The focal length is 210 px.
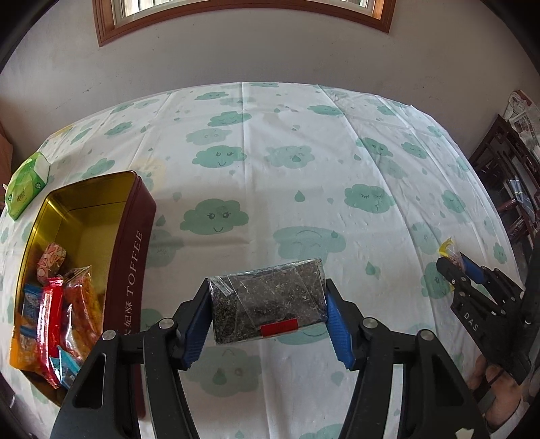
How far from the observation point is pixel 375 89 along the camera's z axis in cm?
90.8

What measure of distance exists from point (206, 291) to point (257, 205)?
0.130 m

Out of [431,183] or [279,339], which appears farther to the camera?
[431,183]

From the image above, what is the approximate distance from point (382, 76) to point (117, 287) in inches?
55.28

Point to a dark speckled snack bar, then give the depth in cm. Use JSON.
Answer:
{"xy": [266, 300], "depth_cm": 9.4}

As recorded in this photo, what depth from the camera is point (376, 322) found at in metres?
0.070

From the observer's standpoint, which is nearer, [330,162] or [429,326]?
[429,326]

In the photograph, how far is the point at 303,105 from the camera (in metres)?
0.334

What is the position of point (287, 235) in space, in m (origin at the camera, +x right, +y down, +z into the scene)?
(0.018, 0.005, 0.196)

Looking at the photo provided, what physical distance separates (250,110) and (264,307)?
12.74 inches

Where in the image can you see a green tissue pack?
(28,184)

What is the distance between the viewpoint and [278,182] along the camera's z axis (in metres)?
0.230

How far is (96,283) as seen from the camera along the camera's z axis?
15.7 centimetres

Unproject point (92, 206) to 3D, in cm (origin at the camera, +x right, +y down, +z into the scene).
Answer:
(-23.0, -3.1, 19.8)

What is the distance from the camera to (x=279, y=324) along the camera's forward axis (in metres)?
0.090

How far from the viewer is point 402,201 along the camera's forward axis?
9.01 inches

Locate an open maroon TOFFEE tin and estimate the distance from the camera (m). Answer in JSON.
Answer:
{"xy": [133, 256], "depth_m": 0.152}

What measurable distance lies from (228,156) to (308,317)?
0.705 feet

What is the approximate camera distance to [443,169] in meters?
0.282

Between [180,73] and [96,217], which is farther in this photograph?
[180,73]
